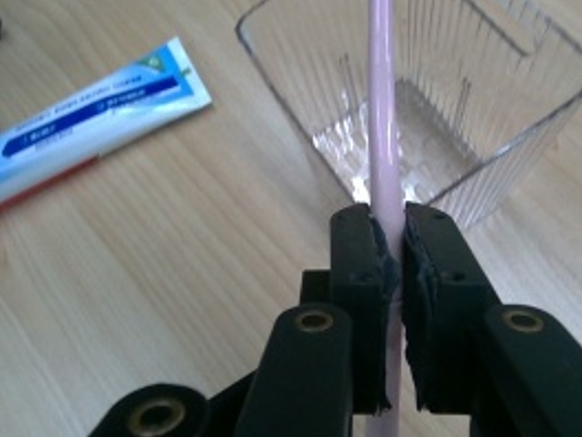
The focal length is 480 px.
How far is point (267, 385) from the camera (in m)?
0.058
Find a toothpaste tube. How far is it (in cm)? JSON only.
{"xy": [153, 91], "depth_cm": 30.0}
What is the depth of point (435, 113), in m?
0.283
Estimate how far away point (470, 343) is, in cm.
7.7
